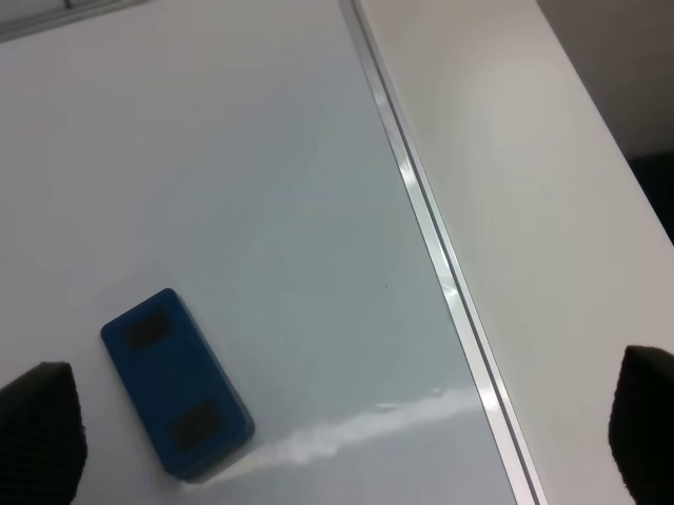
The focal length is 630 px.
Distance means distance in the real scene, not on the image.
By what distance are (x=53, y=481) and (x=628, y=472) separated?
0.101 meters

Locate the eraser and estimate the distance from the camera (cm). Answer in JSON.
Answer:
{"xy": [177, 382], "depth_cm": 39.5}

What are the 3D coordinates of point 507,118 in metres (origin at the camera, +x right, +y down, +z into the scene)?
(0.131, -0.106, 0.487)

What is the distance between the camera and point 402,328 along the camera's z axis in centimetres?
42.1

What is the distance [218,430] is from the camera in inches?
14.99

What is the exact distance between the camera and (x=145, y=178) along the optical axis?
0.497m

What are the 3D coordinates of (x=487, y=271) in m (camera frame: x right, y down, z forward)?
(0.103, 0.010, 0.432)

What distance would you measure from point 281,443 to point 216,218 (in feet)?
0.569

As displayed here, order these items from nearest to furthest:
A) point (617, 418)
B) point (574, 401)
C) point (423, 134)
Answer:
1. point (617, 418)
2. point (574, 401)
3. point (423, 134)

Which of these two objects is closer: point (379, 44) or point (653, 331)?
point (653, 331)

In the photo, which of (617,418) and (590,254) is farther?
(590,254)

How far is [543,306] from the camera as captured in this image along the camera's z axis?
416 mm

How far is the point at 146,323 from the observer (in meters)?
0.414

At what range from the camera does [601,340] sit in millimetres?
402

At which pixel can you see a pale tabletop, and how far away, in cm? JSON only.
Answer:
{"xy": [548, 189], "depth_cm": 45.5}

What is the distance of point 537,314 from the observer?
41.4cm

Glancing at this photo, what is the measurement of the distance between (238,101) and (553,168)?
25.2 centimetres

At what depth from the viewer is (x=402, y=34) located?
0.538 m

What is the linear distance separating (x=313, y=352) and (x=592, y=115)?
0.274m
